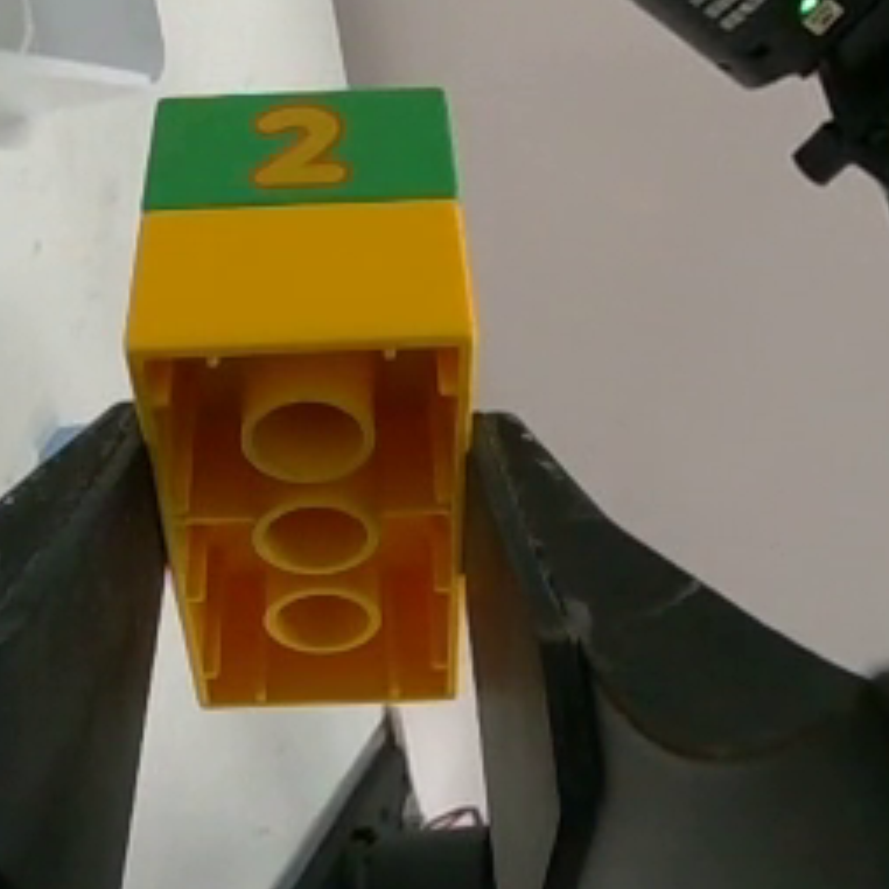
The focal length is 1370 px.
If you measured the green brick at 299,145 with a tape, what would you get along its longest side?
From one end to the other, the green brick at 299,145 is roughly 3 centimetres.

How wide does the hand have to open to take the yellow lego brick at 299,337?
Measured across, the yellow lego brick at 299,337 comes to 3 centimetres.

